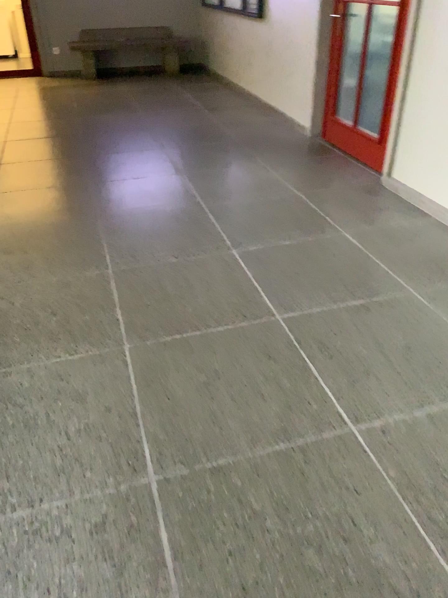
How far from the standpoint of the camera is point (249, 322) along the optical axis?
2.21 m

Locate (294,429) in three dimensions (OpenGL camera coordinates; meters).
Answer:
(0.24, -0.47, -1.69)

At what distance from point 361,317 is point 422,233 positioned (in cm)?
102

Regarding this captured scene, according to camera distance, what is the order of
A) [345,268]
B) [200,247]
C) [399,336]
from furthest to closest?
[200,247] → [345,268] → [399,336]

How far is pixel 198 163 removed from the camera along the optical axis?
13.4 feet

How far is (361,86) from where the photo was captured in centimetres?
377

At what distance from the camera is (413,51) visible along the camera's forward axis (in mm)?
3109

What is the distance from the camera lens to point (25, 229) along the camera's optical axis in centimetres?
307

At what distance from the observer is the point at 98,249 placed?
2.81 metres

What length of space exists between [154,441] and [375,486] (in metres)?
0.72

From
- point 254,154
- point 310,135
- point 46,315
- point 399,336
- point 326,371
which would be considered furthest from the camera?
point 310,135

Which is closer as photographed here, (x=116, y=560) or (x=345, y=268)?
(x=116, y=560)

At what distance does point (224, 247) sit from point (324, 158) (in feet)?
5.87

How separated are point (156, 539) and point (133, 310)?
1128mm

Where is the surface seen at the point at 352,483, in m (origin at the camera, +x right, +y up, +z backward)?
(0.39, -0.58, -1.51)

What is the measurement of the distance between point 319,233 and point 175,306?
110 cm

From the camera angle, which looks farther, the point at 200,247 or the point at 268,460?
the point at 200,247

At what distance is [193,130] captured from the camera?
492 centimetres

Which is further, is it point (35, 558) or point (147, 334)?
point (147, 334)

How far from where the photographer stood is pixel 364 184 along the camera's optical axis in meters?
3.60

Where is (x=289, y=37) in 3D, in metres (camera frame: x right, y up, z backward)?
(0.65, 2.51, -4.88)

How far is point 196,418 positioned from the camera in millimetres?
1740

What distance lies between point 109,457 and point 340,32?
3787 millimetres
